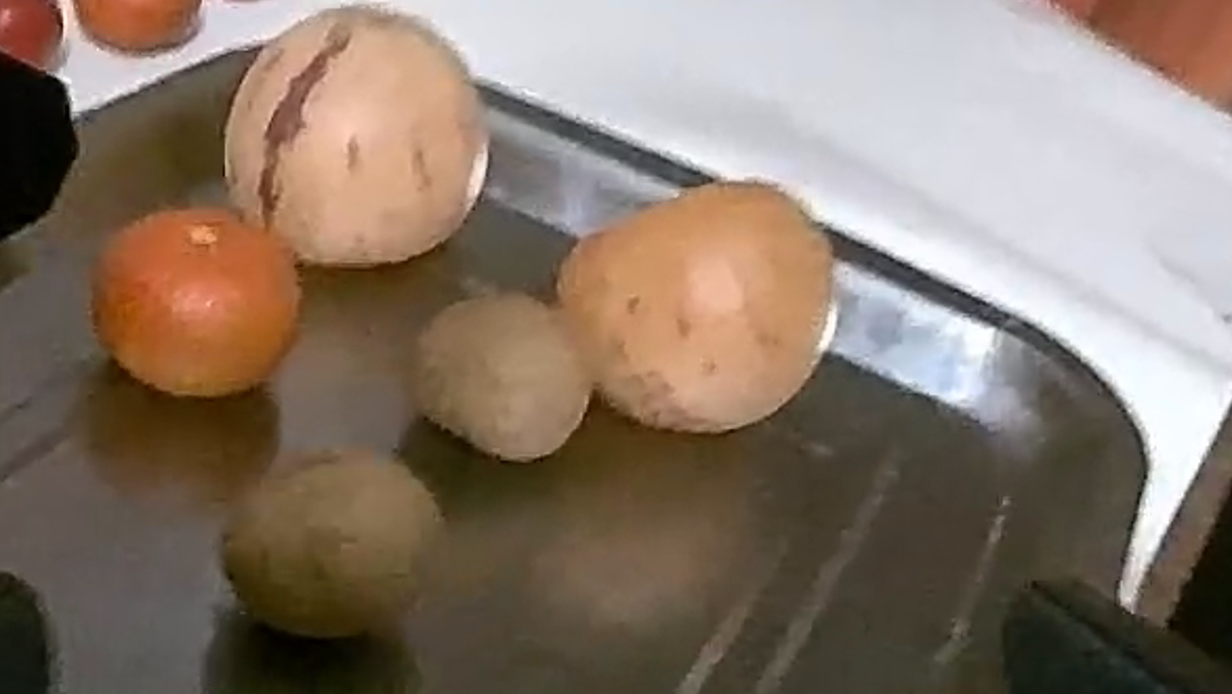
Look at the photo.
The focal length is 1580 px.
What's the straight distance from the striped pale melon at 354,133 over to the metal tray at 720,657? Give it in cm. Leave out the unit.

11.2

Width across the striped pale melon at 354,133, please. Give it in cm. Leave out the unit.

4.9

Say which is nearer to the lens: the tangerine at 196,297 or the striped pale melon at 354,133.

tangerine

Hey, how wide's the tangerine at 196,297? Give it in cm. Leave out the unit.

3.4

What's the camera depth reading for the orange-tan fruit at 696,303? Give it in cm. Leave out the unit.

25.1

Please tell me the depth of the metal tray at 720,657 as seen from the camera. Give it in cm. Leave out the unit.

22.7

